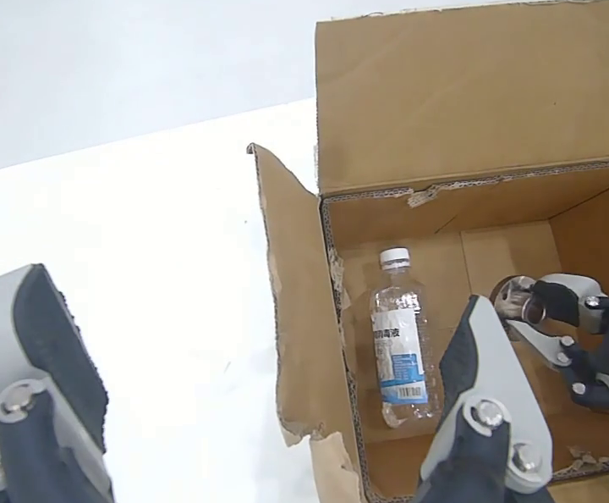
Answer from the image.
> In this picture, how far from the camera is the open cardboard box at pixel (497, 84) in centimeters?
Close to 29.6 centimetres.
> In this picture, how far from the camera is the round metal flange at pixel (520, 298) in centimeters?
Close to 35.1 centimetres.
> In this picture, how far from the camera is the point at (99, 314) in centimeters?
Close to 44.6 centimetres.
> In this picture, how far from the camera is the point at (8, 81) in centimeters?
Close to 117.0 centimetres.
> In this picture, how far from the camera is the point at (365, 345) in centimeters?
Close to 46.0 centimetres.
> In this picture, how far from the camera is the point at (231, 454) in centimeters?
Close to 42.3 centimetres.
